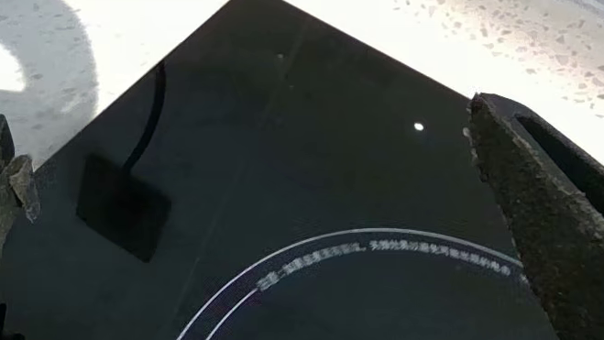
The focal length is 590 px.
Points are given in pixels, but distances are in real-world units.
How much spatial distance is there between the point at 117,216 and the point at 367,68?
140 millimetres

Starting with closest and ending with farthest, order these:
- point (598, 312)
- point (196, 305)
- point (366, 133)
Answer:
point (598, 312)
point (196, 305)
point (366, 133)

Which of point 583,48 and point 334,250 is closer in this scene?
point 334,250

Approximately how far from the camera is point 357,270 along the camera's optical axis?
193 millimetres

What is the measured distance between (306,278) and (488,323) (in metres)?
0.060

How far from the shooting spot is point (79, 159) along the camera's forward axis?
18.1 centimetres

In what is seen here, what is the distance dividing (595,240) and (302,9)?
21.4cm

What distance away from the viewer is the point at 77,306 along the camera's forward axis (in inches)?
5.95

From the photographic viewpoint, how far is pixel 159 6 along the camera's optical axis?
249mm

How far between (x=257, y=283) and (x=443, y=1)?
8.04 inches

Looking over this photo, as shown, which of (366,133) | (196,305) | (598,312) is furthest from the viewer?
(366,133)

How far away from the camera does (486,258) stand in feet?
0.711

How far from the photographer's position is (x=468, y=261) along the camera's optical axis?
0.213 meters

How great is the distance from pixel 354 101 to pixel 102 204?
4.64 inches

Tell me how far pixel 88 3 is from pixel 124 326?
14.5cm

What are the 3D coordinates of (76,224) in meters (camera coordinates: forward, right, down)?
(0.167, -0.066, 0.016)

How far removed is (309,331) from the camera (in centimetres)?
17.2

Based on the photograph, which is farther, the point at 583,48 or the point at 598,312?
the point at 583,48

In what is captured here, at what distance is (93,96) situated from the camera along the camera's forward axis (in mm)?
204

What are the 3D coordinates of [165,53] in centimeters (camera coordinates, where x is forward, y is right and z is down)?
(23.1, -5.5, -4.7)

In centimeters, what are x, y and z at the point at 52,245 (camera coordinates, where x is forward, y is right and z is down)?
(15.9, -7.1, 2.2)

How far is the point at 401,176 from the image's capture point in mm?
230

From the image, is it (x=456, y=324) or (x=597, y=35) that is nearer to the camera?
(x=456, y=324)
